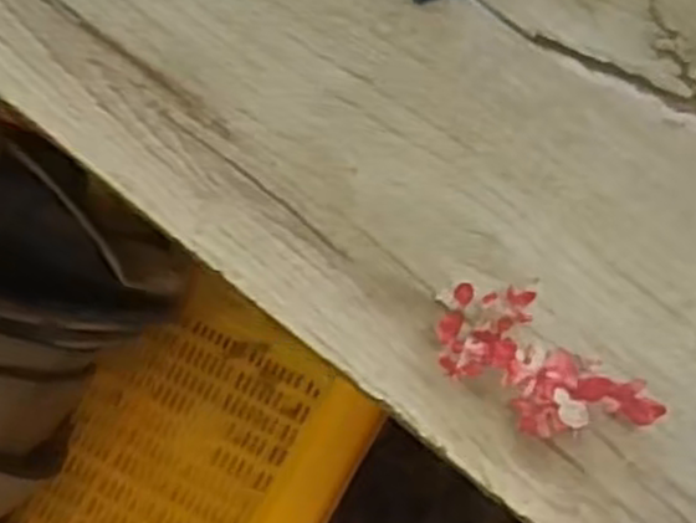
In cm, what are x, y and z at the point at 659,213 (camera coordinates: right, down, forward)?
(10.1, -1.6, 31.7)

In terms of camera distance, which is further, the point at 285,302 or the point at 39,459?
the point at 39,459

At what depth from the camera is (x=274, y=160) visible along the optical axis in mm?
324

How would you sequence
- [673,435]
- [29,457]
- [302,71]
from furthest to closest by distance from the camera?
1. [29,457]
2. [302,71]
3. [673,435]

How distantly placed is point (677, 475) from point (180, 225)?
0.565 feet

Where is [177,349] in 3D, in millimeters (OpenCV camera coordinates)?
(-143, 74, 837)

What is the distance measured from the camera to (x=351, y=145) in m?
0.325

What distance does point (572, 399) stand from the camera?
302 mm

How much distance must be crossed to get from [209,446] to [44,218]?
28.9 cm

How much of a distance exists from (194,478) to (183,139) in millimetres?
541

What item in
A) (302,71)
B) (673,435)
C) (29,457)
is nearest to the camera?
(673,435)

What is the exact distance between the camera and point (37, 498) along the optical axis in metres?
0.814

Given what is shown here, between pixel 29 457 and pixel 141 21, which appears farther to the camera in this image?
pixel 29 457

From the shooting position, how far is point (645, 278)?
31.1 cm

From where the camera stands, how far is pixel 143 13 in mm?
340

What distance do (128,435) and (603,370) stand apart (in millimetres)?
591

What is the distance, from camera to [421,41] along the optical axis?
0.334 m

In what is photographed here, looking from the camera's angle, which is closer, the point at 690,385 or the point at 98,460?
the point at 690,385

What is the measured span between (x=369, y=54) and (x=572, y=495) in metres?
0.157

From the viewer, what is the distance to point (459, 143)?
324mm

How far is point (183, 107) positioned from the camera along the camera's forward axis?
1.082 ft

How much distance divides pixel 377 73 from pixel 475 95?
0.111 feet

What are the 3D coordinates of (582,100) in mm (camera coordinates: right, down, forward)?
(79, -54, 328)
